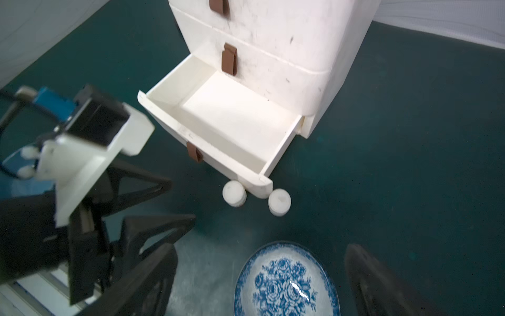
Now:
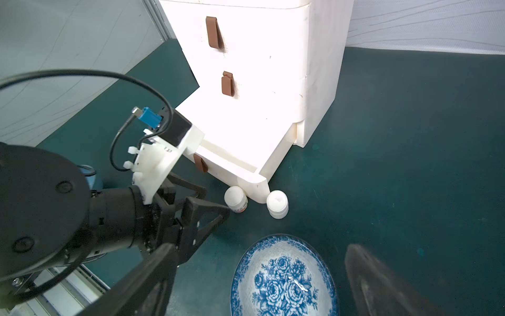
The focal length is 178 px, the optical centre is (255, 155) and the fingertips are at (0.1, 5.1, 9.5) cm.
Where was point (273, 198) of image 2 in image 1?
[276, 198]
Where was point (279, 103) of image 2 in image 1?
[290, 92]
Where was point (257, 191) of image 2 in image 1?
[260, 190]
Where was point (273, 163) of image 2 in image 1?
[277, 158]
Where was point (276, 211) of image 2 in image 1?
[278, 212]
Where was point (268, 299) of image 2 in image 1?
[268, 298]
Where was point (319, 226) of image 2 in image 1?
[320, 226]
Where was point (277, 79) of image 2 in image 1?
[293, 66]
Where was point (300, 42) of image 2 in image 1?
[332, 30]
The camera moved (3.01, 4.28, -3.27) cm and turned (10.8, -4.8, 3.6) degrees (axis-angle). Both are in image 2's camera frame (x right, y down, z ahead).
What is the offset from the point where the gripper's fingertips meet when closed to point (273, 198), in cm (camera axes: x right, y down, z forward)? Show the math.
In image 1: (276, 198)
Lens distortion: small
With the camera's turn undone = (276, 198) rotated by (-10.8, 4.8, -3.6) degrees = (297, 235)
Disparity in y = 235 − 198 = 37 px
Pixels from centre = 235 − 155 = 80 px
Depth = (focal length × move down − pixels from centre × move ahead) / disparity = (178 × 4.28 − 80 × (-3.27)) / 37 = (761.84 − (-261.6)) / 37 = 1023.44 / 37 = 27.7 cm
Right of the camera ≈ 2.9 cm
Down from the camera ≈ 6.3 cm
Offset = (right, down, depth) − fingertips = (2.9, 6.3, 27.7) − (0.1, 5.1, 9.5) = (2.8, 1.2, 18.2) cm
Is that point where the fingertips would close? no
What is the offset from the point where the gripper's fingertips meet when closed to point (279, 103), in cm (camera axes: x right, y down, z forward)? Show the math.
In image 1: (290, 92)
Lens distortion: small
With the camera's turn undone = (290, 92) rotated by (-10.8, 4.8, -3.6) degrees = (301, 125)
Disparity in x = 301 − 279 = 22 px
Pixels from centre = 301 − 255 = 46 px
Depth = (focal length × move right − pixels from centre × move ahead) / disparity = (178 × 3.01 − 46 × (-3.27)) / 22 = (535.78 − (-150.42)) / 22 = 686.2 / 22 = 31.2 cm
Right of the camera ≈ 4.2 cm
Down from the camera ≈ -8.5 cm
Offset = (right, down, depth) − fingertips = (4.2, -8.5, 31.2) − (0.1, 5.1, 9.5) = (4.1, -13.6, 21.7) cm
Is that point where the fingertips would close? no
